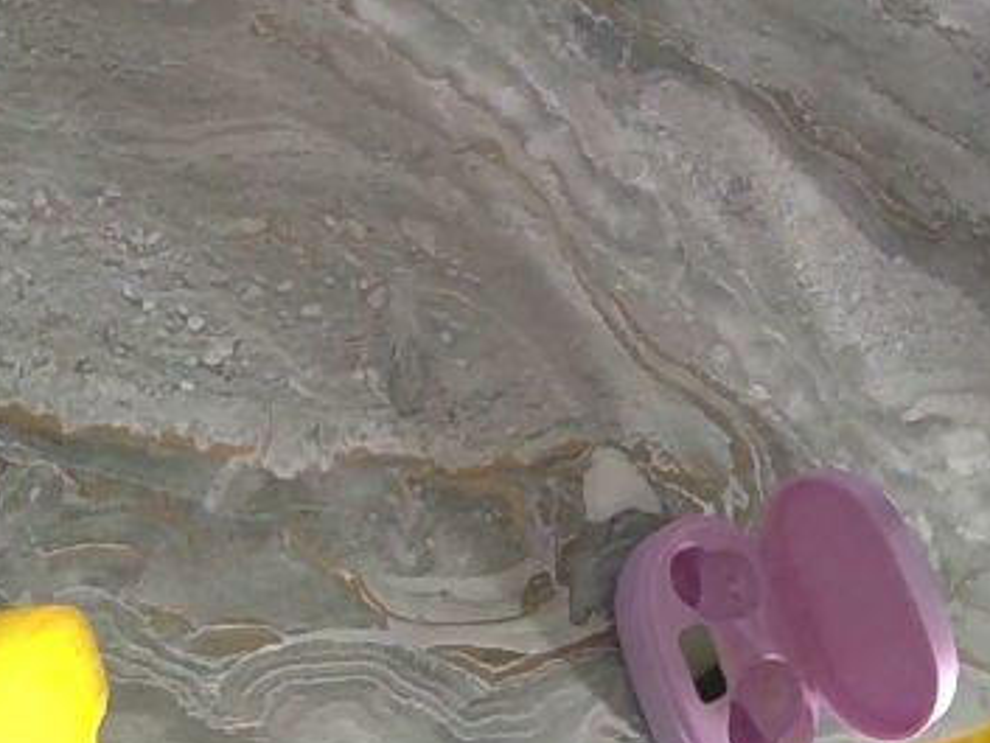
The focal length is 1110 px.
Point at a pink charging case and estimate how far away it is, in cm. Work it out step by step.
Pixel: (747, 635)
Edge pixels: (634, 688), (936, 581)
Apparent size = √((936 - 634)² + (688 - 581)²) = 320 px
Real size ≈ 7.1 cm
Distance from the camera = focal length · real size / apparent size = 1110 · 7.1 / 320 = 24.6 cm
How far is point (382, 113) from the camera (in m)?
0.271
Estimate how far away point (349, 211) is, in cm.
25.4
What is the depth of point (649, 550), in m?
0.241
